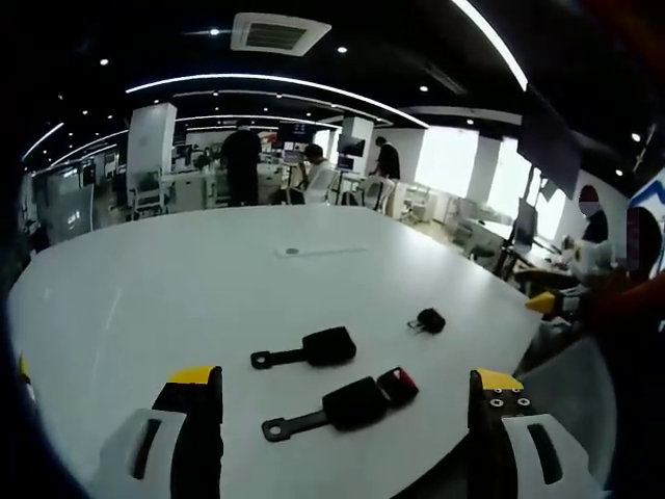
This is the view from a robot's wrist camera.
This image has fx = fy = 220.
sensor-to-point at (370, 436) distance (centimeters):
21
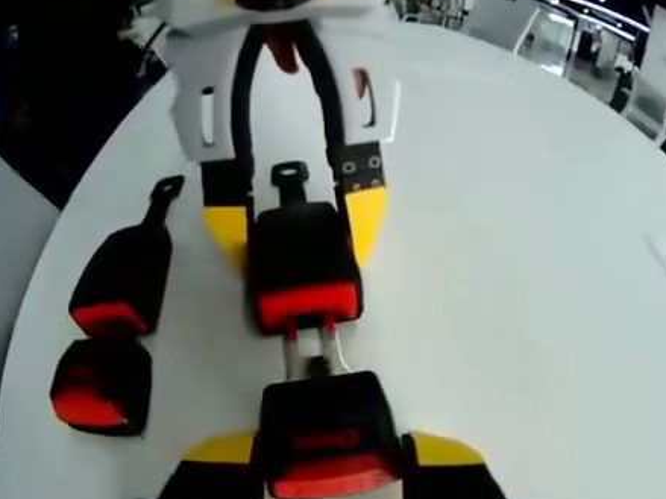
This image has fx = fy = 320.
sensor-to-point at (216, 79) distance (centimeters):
11
